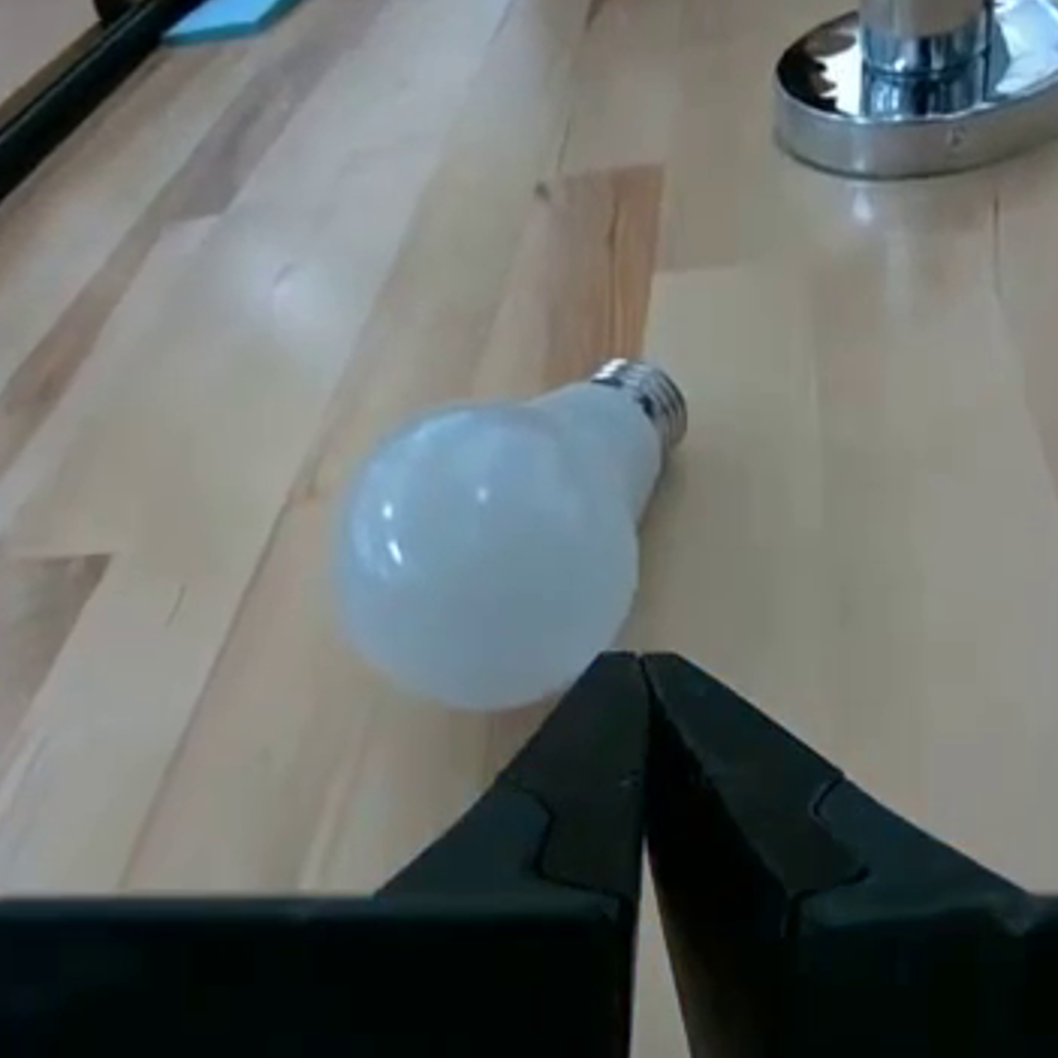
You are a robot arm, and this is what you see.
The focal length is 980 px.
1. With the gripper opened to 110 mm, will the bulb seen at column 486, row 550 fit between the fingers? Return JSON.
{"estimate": true}
